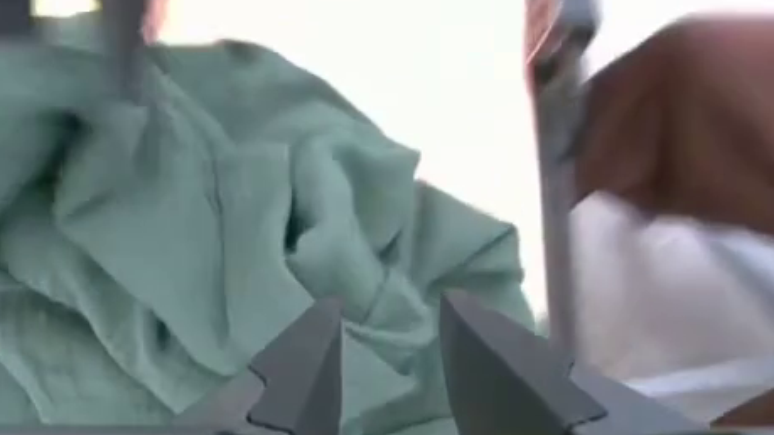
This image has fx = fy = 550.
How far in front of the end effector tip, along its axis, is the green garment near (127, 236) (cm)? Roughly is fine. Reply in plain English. The approach depth from the fingertips to the green garment near (127, 236) is about 9 cm.
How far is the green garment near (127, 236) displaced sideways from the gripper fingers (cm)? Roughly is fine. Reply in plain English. Seen from the wrist camera, the green garment near (127, 236) is offset from the fingertips by 9 cm left.
